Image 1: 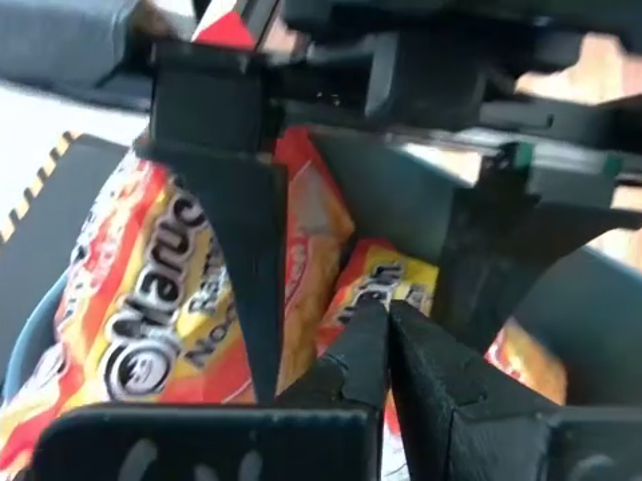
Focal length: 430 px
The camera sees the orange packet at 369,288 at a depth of 0.20m.
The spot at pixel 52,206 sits 1.14m from the camera.
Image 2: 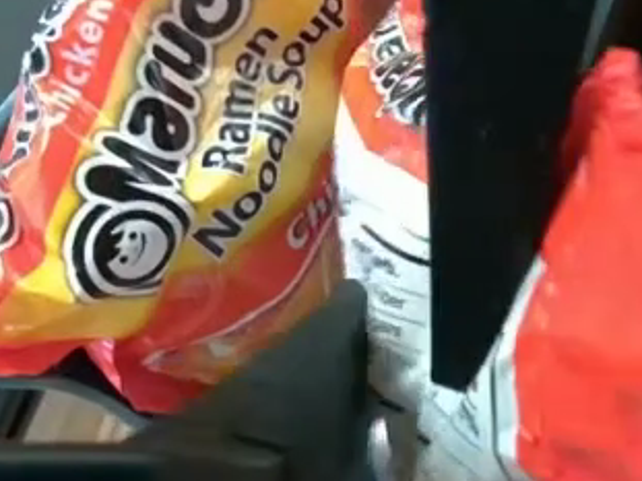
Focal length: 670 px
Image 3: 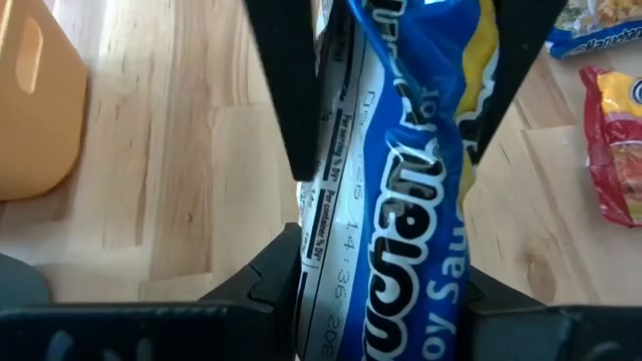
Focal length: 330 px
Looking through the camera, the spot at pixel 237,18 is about 0.27m away.
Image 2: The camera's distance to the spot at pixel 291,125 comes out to 0.14m.
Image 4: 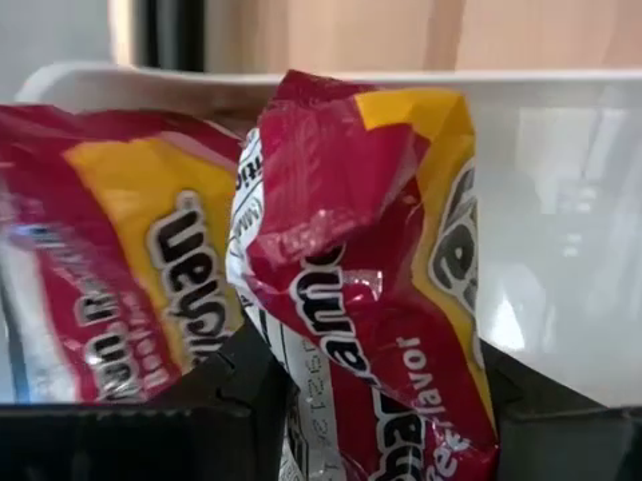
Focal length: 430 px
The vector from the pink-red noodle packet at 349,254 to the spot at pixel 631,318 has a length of 0.14m.
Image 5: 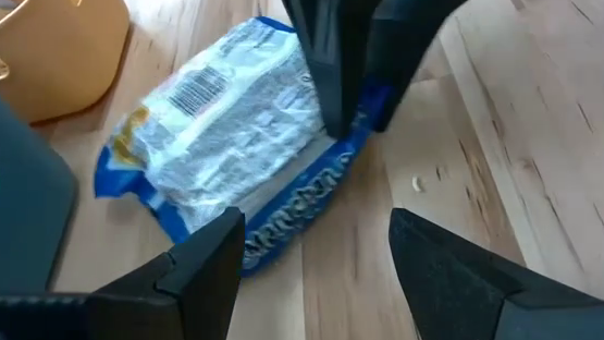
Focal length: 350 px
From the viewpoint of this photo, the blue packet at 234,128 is 0.16m away.
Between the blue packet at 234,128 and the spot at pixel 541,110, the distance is 0.14m.
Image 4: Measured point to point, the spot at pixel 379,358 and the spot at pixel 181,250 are 0.06m apart.
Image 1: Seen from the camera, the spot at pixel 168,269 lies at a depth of 0.13m.
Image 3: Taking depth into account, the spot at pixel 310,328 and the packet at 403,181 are 0.03m apart.
